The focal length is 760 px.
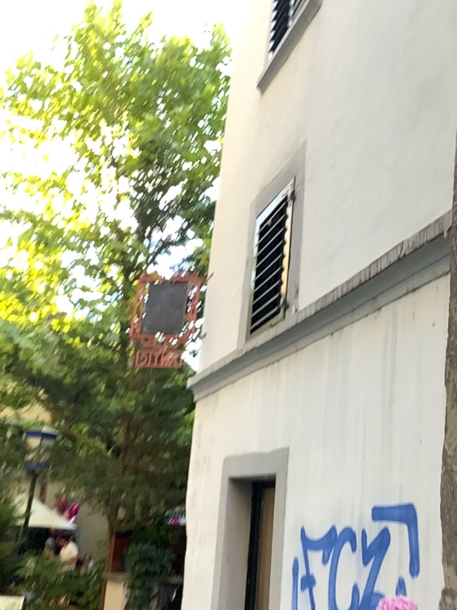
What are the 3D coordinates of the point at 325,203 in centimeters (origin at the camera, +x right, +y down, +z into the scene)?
(57, -59, 446)

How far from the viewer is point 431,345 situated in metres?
3.01

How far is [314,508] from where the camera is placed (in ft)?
12.6

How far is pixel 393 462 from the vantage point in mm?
3132

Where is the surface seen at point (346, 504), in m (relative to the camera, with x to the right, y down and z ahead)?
(0.55, 0.93, 3.49)

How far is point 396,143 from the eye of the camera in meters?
3.61

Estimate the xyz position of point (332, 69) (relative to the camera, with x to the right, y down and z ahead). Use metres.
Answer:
(0.65, -1.46, 4.75)

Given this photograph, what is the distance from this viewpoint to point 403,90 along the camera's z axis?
3.64 metres

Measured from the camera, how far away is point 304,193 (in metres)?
4.95

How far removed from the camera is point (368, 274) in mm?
3446

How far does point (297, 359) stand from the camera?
4.43 metres

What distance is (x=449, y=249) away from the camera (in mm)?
2353
